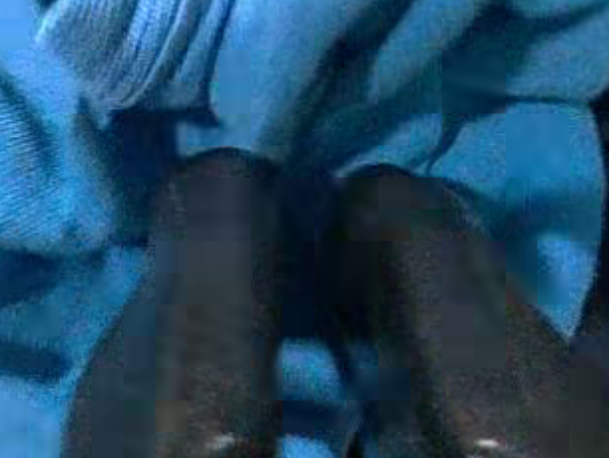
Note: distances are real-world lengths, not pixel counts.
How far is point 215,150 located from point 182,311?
0.086 ft

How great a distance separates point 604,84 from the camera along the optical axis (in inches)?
4.04

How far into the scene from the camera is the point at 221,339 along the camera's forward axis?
65mm

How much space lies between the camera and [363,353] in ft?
0.271

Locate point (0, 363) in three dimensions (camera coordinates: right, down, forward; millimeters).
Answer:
(-33, 15, 89)

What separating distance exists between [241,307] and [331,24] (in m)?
0.031

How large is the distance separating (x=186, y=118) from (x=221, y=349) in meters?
0.033

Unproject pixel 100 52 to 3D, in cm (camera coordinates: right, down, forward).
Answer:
(-2.0, -1.7, 7.8)

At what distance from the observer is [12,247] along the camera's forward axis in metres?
0.086

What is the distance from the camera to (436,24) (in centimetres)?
8.6

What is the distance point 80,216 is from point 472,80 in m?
0.050

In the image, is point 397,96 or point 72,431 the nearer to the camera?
point 72,431

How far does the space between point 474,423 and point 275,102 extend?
40 mm

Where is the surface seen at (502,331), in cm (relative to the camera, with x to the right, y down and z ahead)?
(1.6, 0.8, 6.8)

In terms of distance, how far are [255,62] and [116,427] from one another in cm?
4.1

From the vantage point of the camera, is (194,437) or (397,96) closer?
(194,437)

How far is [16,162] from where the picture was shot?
0.084 metres

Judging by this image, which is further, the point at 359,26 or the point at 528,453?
the point at 359,26

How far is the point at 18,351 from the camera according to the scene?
0.090 meters

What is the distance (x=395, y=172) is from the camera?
93 mm

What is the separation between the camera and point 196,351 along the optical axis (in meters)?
0.064
